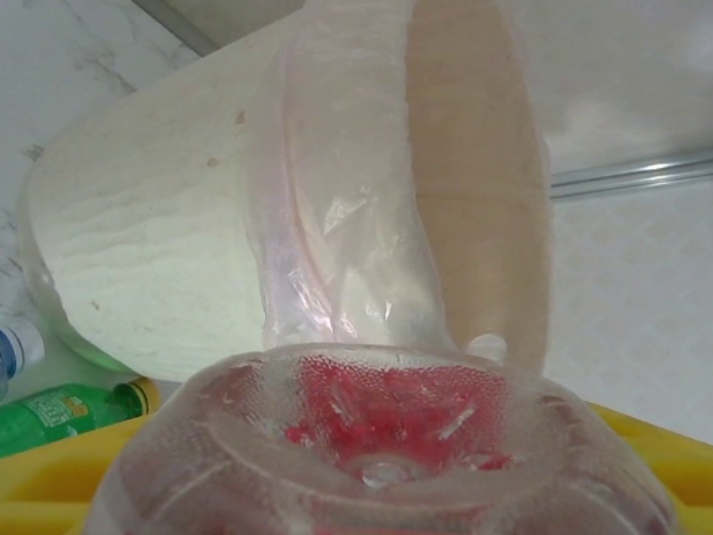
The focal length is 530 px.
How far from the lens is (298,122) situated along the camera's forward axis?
8.28 inches

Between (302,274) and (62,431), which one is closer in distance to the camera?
(302,274)

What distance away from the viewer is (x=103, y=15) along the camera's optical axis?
16.95 inches

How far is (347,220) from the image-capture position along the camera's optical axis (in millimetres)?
194

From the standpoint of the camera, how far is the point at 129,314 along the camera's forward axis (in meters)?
0.312

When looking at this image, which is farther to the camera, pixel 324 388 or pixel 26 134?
pixel 26 134

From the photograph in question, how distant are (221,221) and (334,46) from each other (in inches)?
3.59

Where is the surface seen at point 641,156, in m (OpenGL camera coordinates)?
(0.393, 0.153, -0.711)

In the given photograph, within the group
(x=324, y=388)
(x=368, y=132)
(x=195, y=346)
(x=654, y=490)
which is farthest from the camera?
(x=195, y=346)

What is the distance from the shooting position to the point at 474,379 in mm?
90

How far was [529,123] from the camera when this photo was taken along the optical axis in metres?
0.399

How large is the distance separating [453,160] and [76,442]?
1.285 feet

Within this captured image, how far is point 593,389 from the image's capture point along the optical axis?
2.287 feet

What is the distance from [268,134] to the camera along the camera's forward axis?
0.224m

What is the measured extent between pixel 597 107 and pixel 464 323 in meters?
0.367

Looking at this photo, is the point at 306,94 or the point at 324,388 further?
the point at 306,94

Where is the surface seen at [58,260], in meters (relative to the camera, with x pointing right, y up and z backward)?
(-0.184, 0.004, -0.331)

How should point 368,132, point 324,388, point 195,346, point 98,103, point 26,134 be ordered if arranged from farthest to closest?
point 98,103
point 26,134
point 195,346
point 368,132
point 324,388

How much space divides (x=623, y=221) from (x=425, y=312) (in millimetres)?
650

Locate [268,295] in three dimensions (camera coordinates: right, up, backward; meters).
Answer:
(-0.038, -0.012, -0.229)

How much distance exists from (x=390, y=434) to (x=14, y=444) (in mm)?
295

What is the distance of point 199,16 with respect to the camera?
524mm

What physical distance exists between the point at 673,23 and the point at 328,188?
0.451m
